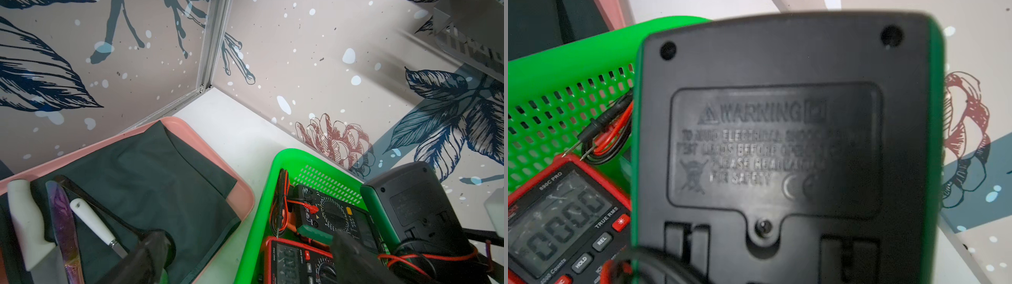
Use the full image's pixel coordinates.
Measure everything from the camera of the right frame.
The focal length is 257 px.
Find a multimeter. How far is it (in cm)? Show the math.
Location: (782, 179)
Endpoints: (632, 199), (937, 208)
Span in pixels = sqrt((937 - 632)^2 + (208 - 199)^2) = 305 px
True span: about 7.9 cm
Distance = focal length * true span / span in pixels = 257 * 7.9 / 305 = 6.7 cm
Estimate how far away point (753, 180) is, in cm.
6.6
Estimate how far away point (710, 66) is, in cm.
7.0
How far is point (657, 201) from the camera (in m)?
0.07
